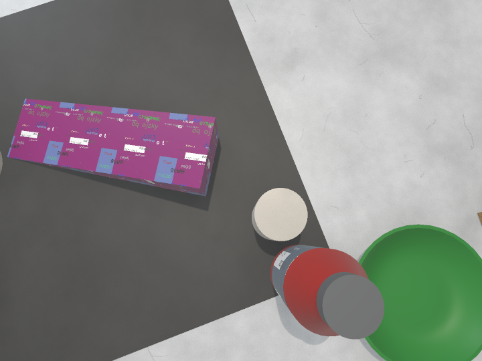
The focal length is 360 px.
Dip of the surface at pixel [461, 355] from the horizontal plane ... 52 degrees
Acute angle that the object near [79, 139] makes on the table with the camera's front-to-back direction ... 83 degrees
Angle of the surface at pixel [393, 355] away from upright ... 40 degrees
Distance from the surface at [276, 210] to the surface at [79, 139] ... 19 cm
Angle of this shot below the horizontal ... 81 degrees
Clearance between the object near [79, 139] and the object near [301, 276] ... 8 cm
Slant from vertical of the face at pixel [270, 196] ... 90 degrees
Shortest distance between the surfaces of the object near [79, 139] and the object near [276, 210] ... 5 cm
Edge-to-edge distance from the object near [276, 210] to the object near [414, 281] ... 6 cm
